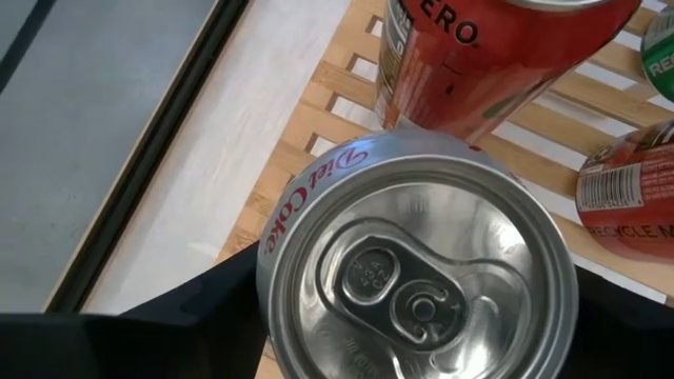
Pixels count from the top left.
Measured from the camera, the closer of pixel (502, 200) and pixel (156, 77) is pixel (502, 200).
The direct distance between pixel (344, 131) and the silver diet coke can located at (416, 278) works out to fourteen centimetres.
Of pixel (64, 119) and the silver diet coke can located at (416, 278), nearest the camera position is the silver diet coke can located at (416, 278).
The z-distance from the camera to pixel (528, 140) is nineteen centimetres.
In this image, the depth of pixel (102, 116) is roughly one hundred twenty-seven centimetres.
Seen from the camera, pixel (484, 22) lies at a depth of eight centimetres.
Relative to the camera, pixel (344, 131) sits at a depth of nineteen centimetres.
